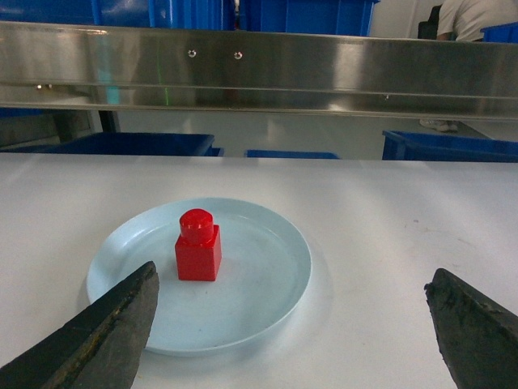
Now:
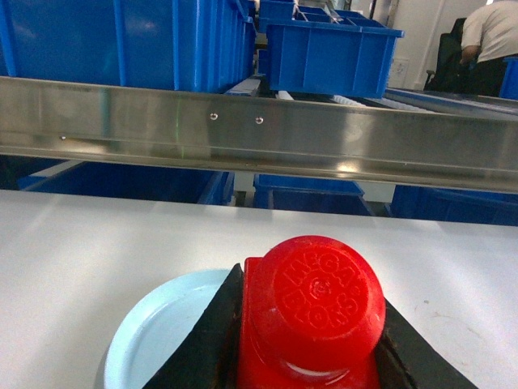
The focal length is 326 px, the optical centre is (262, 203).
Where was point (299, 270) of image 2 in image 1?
moved
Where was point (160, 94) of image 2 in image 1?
[136, 31]
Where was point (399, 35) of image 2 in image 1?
[376, 0]
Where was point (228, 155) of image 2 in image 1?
[209, 95]
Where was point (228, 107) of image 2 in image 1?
[206, 42]
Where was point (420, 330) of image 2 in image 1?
[412, 242]
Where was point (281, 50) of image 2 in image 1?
[260, 22]
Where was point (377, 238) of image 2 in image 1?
[365, 176]
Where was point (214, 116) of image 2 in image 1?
[193, 53]
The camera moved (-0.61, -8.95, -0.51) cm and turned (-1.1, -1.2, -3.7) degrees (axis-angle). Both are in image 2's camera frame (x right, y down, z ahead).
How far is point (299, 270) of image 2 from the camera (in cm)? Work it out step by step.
Match in image 1: it moved, so can't triangulate
Depth ≈ 6.7 cm
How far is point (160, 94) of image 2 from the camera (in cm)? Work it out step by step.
Match in image 1: (136, 31)
Lens distortion: small
Without the rotation = (136, 31) rotated by (1.1, 1.2, 3.7) degrees = (154, 17)
Parallax in y = 17 - 94 = -77 px
Pixels from centre = 17 - 203 = -186 px
Depth = (focal length · move down - pixels from centre · move ahead) / parallax = (326 · (-8.95) - (-186) · (-0.51)) / (-77) = (-2917.7 - 94.86) / (-77) = -3012.56 / (-77) = 39.1 cm
